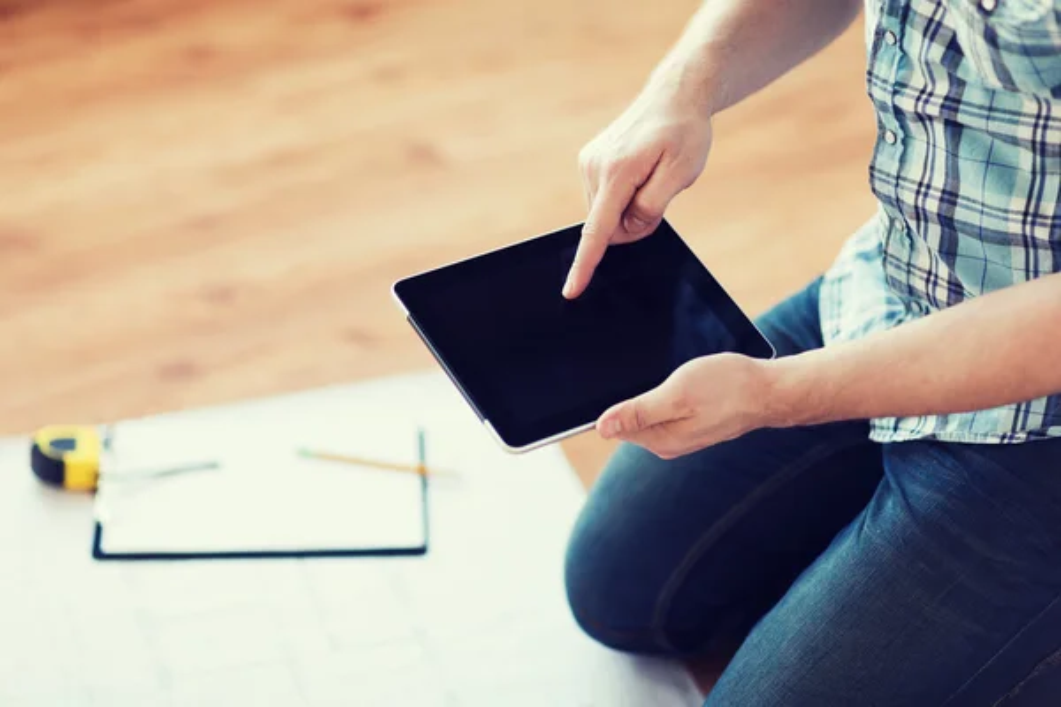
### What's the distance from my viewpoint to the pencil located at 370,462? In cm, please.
200 centimeters

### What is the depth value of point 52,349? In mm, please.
2130 millimeters

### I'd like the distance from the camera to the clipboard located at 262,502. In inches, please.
77 inches

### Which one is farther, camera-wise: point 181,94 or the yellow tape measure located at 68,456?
Point 181,94

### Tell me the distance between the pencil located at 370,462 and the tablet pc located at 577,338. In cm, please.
38 centimeters

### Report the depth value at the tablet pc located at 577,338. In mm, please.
1687 millimeters

